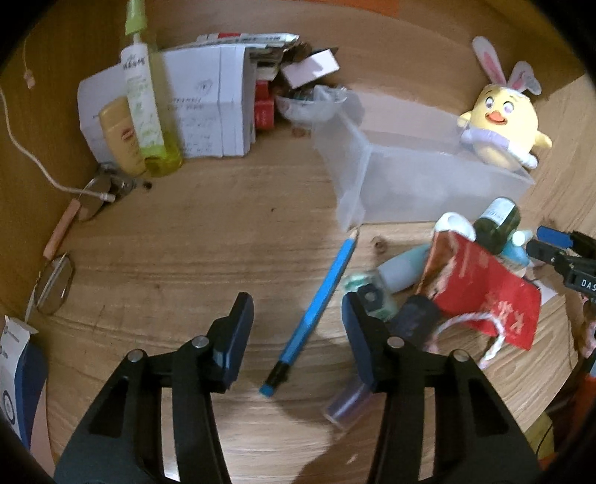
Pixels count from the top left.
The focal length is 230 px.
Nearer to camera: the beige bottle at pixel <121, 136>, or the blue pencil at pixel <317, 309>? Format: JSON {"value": "blue pencil"}
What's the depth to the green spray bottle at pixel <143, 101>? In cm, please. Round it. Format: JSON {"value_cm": 16}
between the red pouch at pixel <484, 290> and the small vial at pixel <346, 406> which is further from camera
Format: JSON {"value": "red pouch"}
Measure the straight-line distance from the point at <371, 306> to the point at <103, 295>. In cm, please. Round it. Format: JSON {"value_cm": 20}
